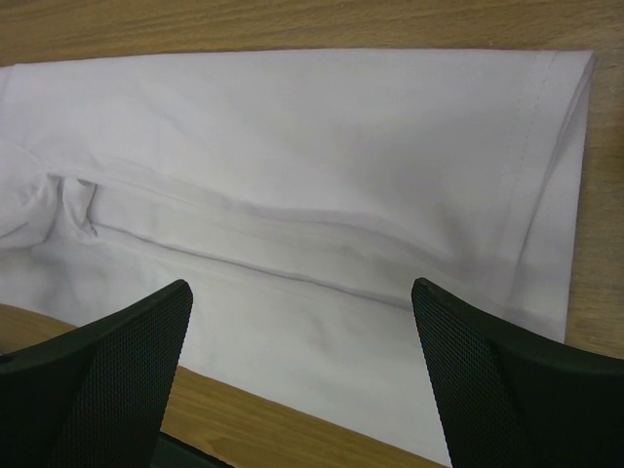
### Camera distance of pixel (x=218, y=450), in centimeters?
~33.3cm

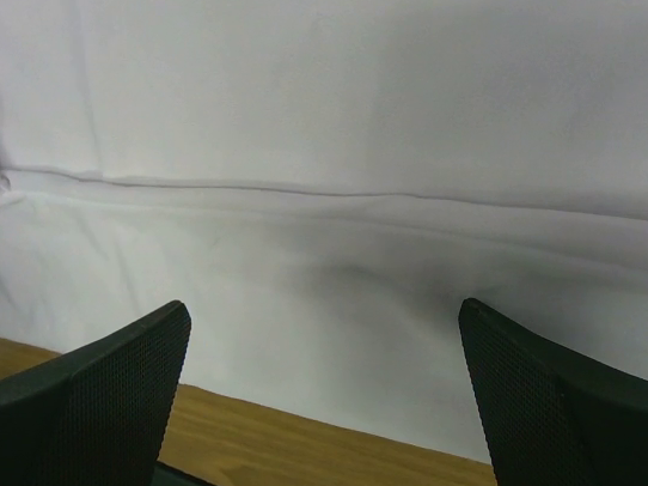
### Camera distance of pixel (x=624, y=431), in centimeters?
~6.1cm

